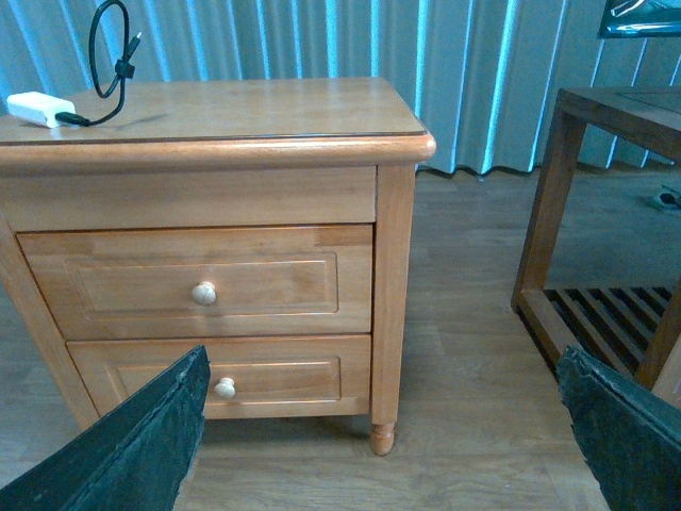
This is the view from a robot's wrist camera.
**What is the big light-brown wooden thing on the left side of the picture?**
It is a wooden cabinet with drawers.

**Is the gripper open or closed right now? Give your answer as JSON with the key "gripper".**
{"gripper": "open"}

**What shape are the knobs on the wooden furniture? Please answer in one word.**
Round

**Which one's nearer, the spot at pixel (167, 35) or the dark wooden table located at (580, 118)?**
the dark wooden table located at (580, 118)

